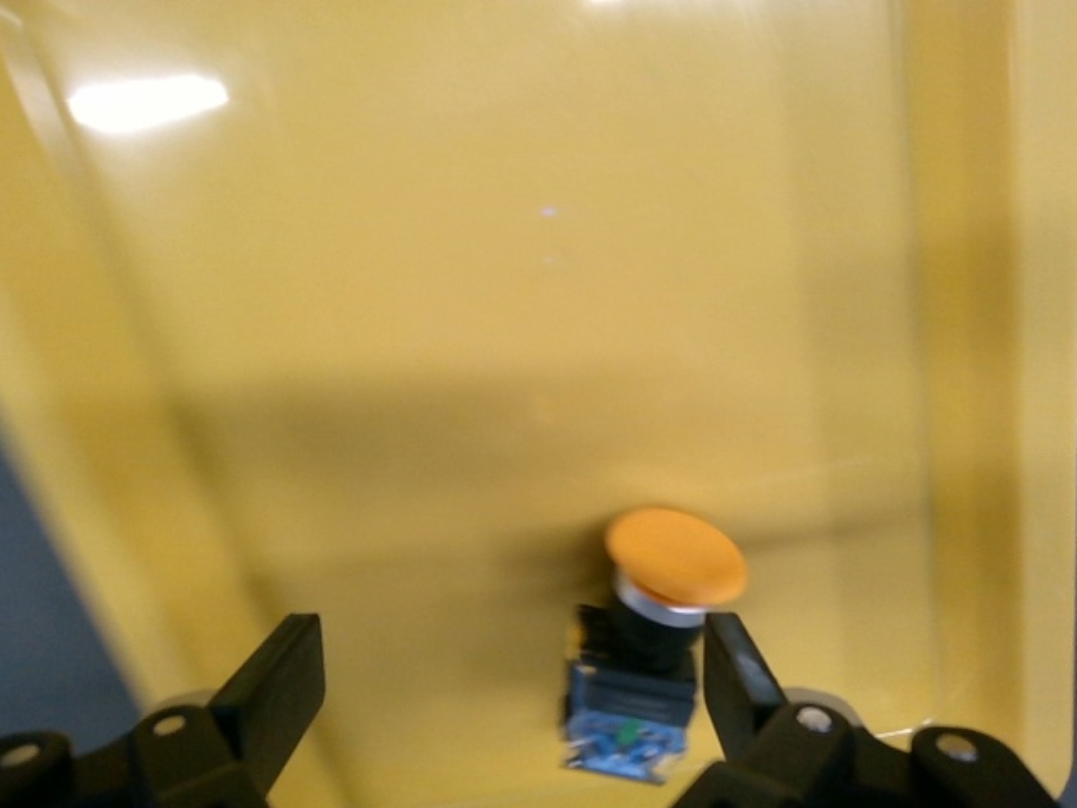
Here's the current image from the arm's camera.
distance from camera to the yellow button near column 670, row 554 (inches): 7.3
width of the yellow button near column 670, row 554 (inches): 1.5
